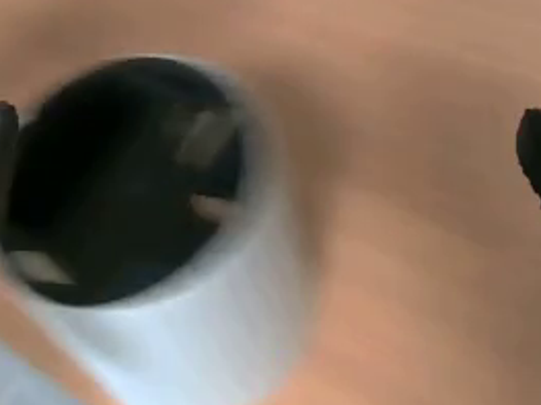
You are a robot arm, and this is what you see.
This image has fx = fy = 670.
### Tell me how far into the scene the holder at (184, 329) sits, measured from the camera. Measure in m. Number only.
0.336

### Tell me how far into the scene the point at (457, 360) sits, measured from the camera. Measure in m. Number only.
0.470

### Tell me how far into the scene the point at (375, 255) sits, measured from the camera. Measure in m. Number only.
0.519

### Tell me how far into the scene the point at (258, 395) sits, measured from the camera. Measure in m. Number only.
0.459

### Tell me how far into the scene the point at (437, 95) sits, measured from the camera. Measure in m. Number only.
0.590

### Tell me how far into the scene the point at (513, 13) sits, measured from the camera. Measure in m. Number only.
0.621

